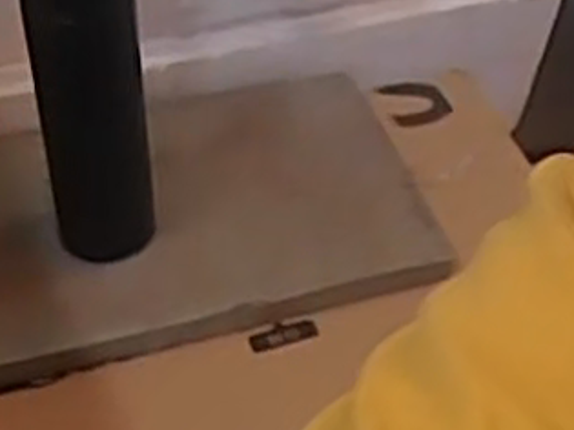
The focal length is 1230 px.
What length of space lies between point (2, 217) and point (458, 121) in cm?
32.6

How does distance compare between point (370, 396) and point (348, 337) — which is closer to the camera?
point (370, 396)

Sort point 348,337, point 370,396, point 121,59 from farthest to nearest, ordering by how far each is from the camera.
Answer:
point 348,337, point 121,59, point 370,396

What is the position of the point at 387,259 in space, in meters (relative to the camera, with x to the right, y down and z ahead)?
(0.061, 0.028, 0.766)

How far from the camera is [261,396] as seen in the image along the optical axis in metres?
0.716

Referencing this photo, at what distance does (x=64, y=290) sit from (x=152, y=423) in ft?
0.329

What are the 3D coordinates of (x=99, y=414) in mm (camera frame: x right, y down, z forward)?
(-107, 114, 694)

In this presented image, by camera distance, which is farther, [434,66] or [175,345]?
[434,66]

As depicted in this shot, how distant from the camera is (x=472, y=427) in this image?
311 mm

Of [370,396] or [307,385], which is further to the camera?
[307,385]

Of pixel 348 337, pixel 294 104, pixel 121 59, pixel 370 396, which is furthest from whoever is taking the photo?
pixel 294 104

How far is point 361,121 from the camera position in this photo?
0.882m

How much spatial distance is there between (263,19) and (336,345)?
0.881ft

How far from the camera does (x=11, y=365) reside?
0.704m

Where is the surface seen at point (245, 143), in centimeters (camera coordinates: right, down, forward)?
(-2.9, -4.9, 84.3)

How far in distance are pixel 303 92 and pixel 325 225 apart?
0.138m

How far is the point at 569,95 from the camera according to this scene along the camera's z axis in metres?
1.234

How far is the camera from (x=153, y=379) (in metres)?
0.712

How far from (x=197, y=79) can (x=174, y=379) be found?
0.245 m

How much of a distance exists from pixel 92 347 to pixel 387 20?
0.348m

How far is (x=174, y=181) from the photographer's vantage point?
78.7 centimetres

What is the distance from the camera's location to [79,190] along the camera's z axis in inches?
28.18

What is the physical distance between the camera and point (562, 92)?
123.1cm
